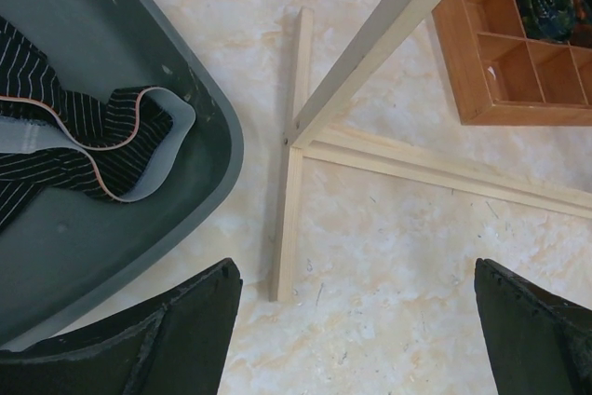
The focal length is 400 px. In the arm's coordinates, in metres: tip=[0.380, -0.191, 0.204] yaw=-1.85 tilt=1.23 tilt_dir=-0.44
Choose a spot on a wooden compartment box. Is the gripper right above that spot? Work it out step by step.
Wooden compartment box: at (526, 82)
Going straight down, the gripper lands at: (257, 314)
Gap right in the picture ≈ 0.288 m
Gap up in the picture ≈ 0.278 m
Picture right, in the arm's axes = (cos(yaw), sin(yaw)) = (cos(-1.85), sin(-1.85)) = (-0.276, -0.961)
Picture up, in the arm's axes = (-sin(yaw), cos(yaw)) = (0.961, -0.276)
Move = gap right * picture right + gap up * picture up = 0.288 * (-0.276, -0.961) + 0.278 * (0.961, -0.276) = (0.188, -0.353) m
Goal = tip + move = (0.380, -0.191) + (0.188, -0.353) = (0.568, -0.544) m
Length of the move = sqrt(0.188^2 + (-0.353)^2) = 0.400 m
Lined up (within 0.02 m)? 0.400 >= 0.02, so no
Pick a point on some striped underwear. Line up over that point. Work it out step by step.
Striped underwear: at (44, 138)
Going straight down, the gripper lands at: (257, 314)
Gap right in the picture ≈ -0.143 m
Gap up in the picture ≈ 0.089 m
Picture right, in the arm's axes = (cos(yaw), sin(yaw)) = (cos(-1.85), sin(-1.85)) = (-0.276, -0.961)
Picture up, in the arm's axes = (-sin(yaw), cos(yaw)) = (0.961, -0.276)
Move = gap right * picture right + gap up * picture up = -0.143 * (-0.276, -0.961) + 0.089 * (0.961, -0.276) = (0.125, 0.113) m
Goal = tip + move = (0.380, -0.191) + (0.125, 0.113) = (0.505, -0.078) m
Length of the move = sqrt(0.125^2 + 0.113^2) = 0.169 m
Lined up to begin with (within 0.02 m)? 0.169 >= 0.02, so no
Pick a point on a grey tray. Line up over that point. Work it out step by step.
Grey tray: at (79, 245)
Going straight down, the gripper lands at: (257, 314)
Gap right in the picture ≈ -0.125 m
Gap up in the picture ≈ 0.039 m
Picture right, in the arm's axes = (cos(yaw), sin(yaw)) = (cos(-1.85), sin(-1.85)) = (-0.276, -0.961)
Picture up, in the arm's axes = (-sin(yaw), cos(yaw)) = (0.961, -0.276)
Move = gap right * picture right + gap up * picture up = -0.125 * (-0.276, -0.961) + 0.039 * (0.961, -0.276) = (0.072, 0.109) m
Goal = tip + move = (0.380, -0.191) + (0.072, 0.109) = (0.452, -0.082) m
Length of the move = sqrt(0.072^2 + 0.109^2) = 0.131 m
Lined up to begin with (within 0.02 m)? 0.131 >= 0.02, so no
